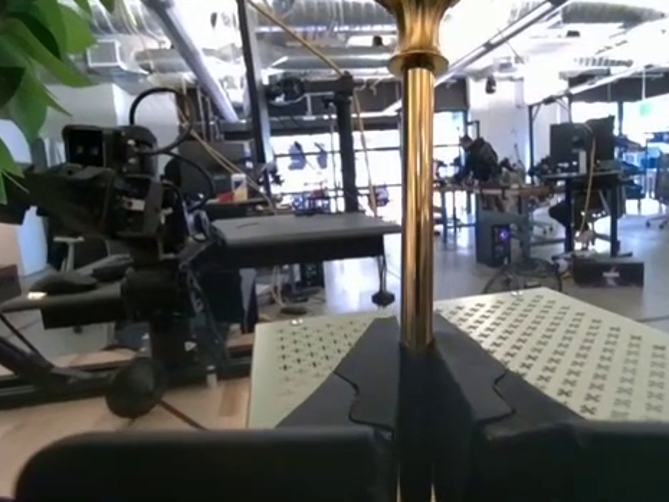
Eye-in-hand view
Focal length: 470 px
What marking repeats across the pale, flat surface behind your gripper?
Rows of small dark X-like marks
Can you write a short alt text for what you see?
A shiny upright metal post stands close to the camera in a busy workshop with robotic equipment and desks.
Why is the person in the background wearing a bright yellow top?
The person's top is not bright yellow; it is dark.
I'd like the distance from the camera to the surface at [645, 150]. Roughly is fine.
~14 feet
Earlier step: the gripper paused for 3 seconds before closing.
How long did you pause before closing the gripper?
3 seconds
